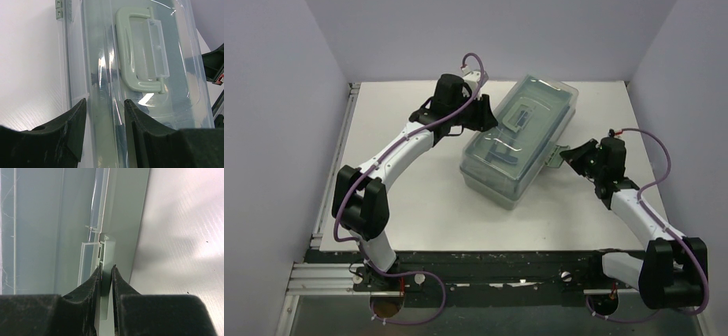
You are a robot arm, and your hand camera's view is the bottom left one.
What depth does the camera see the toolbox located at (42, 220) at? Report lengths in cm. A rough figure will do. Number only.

15

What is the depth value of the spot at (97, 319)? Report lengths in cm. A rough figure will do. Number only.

9

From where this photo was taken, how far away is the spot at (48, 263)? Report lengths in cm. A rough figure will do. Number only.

17

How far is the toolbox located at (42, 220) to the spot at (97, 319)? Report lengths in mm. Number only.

121

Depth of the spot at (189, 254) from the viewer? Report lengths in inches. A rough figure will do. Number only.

8

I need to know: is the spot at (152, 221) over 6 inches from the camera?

yes

